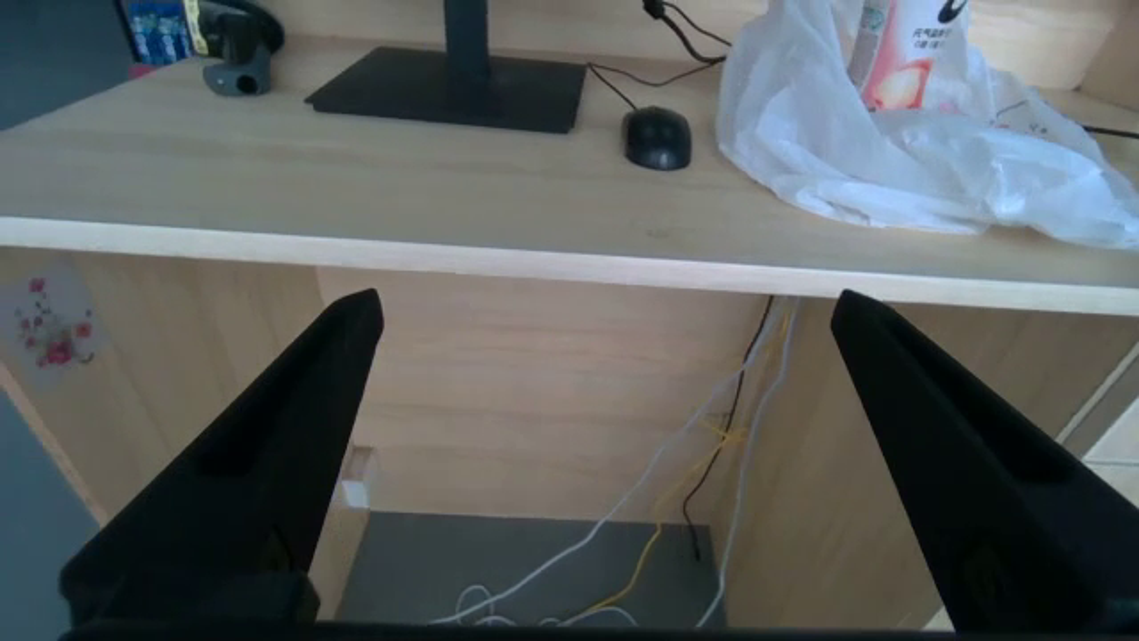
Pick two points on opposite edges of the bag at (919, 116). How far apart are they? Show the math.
True size ~ 29.9 cm
Edges: (719, 99), (1084, 131)
Apparent size = sqrt((1084 - 719)**2 + (131 - 99)**2) = 366 px
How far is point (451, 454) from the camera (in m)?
1.17
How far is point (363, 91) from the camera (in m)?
0.52
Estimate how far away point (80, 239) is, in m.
0.34
